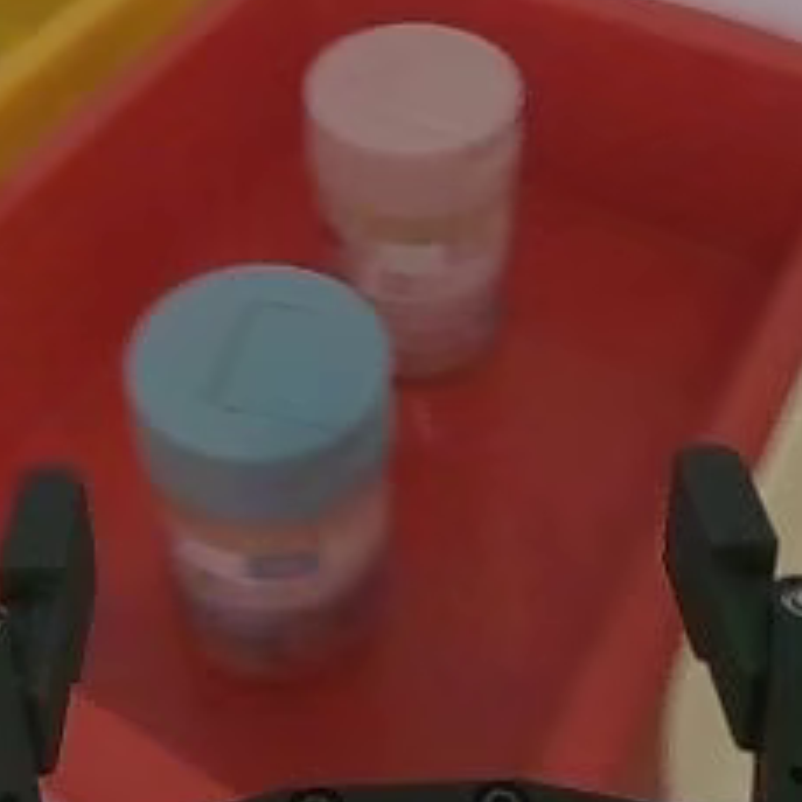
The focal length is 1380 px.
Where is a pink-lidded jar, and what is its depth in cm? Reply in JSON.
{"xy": [408, 99], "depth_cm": 31.5}
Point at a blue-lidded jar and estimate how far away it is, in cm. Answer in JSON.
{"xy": [260, 362], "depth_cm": 25.6}
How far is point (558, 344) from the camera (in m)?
0.365
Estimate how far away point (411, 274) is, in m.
0.327
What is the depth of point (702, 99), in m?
0.360
